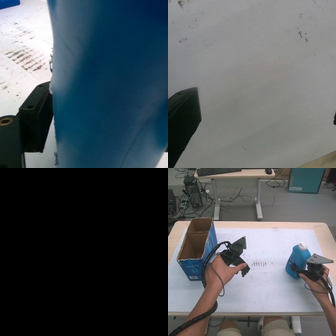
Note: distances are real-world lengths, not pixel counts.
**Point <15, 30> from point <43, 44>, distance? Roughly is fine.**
0.08m.

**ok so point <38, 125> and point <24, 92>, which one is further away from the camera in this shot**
Point <24, 92>.

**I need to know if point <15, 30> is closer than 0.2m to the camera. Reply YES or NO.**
NO.

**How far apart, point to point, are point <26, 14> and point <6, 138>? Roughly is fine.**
0.39m.

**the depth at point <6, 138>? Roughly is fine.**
0.06m.

